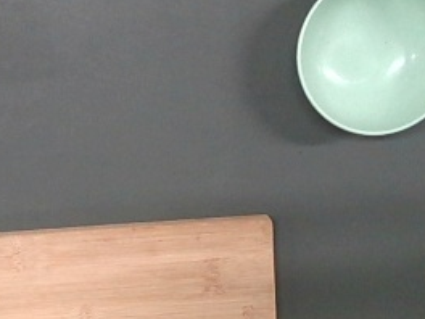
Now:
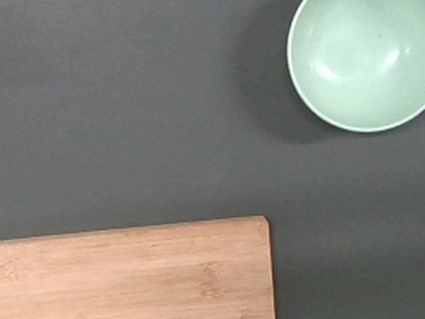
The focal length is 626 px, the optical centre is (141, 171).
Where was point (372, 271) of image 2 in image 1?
[372, 272]
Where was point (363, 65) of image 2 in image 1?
[369, 70]
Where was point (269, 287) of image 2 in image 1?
[271, 285]
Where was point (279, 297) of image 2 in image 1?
[280, 295]
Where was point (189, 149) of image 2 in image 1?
[197, 147]
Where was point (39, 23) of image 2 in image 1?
[54, 19]
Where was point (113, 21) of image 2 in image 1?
[127, 20]
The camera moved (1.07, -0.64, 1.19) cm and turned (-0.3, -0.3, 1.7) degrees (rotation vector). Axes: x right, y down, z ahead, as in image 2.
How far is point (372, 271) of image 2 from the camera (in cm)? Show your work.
Match in image 1: (372, 272)
Lens distortion: small
Without the rotation = (372, 272) rotated by (0.3, 0.3, -1.7) degrees = (378, 262)
Parallax in y = 262 - 271 = -9 px, too small to triangulate
Depth ~ 58.9 cm
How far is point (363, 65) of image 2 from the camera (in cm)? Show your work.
Match in image 1: (369, 70)
Lens distortion: small
Without the rotation = (369, 70) rotated by (0.3, 0.3, -1.7) degrees = (370, 60)
Parallax in x = 370 - 363 = 7 px, too small to triangulate
Depth ~ 54.1 cm
